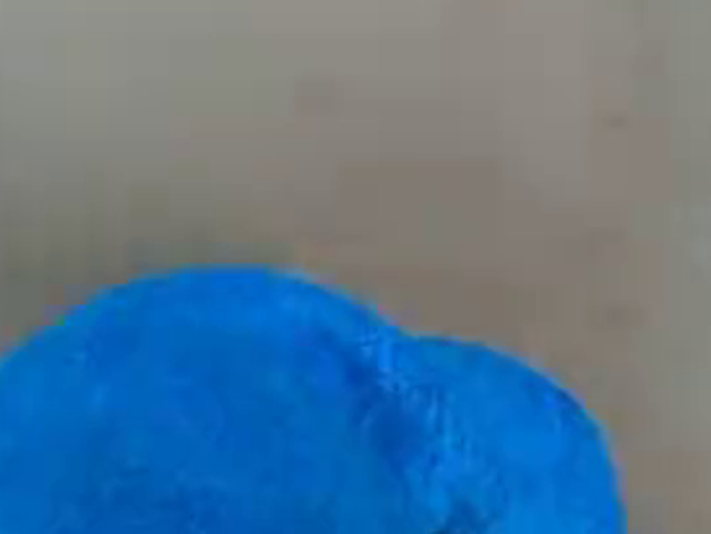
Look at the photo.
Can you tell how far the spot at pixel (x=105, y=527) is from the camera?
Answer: 4.3in
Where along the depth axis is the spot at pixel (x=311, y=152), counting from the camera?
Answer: 8.5in
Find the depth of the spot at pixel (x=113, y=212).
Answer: 8.5in
